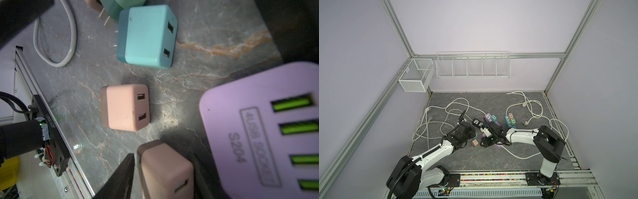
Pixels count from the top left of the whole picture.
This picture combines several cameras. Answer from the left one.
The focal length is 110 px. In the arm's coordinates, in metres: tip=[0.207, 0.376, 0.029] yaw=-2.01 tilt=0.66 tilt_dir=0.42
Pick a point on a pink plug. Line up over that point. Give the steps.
Pink plug: at (165, 170)
Where the gripper would land: (159, 159)
Error right in the image ≈ 0.016 m
Error up in the image ≈ 0.009 m (measured parallel to the ground, though from here the point appears below the landing spot)
Image right, in the arm's axes = (cos(yaw), sin(yaw)) = (cos(-2.01), sin(-2.01)) = (-0.425, -0.905)
Image up, in the arm's axes = (-sin(yaw), cos(yaw)) = (0.905, -0.425)
Move = error right · image right + error up · image up = 0.016 · (-0.425, -0.905) + 0.009 · (0.905, -0.425) = (0.001, -0.018) m
New position = tip + move = (0.207, 0.376) + (0.001, -0.018) = (0.208, 0.358) m
Distance to move = √(0.001² + (-0.018)²) = 0.018 m
Lined up before the move (within 0.02 m)? 0.018 < 0.02, so yes
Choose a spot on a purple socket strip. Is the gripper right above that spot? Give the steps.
Purple socket strip: at (258, 120)
Where the gripper would land: (159, 159)
Error right in the image ≈ 0.060 m
Error up in the image ≈ 0.041 m
Image right, in the arm's axes = (cos(yaw), sin(yaw)) = (cos(-2.01), sin(-2.01)) = (-0.425, -0.905)
Image up, in the arm's axes = (-sin(yaw), cos(yaw)) = (0.905, -0.425)
Move = error right · image right + error up · image up = 0.060 · (-0.425, -0.905) + 0.041 · (0.905, -0.425) = (0.012, -0.072) m
New position = tip + move = (0.207, 0.376) + (0.012, -0.072) = (0.219, 0.304) m
Distance to move = √(0.012² + (-0.072)²) = 0.073 m
Lined up (within 0.02 m)? 0.073 ≥ 0.02, so no
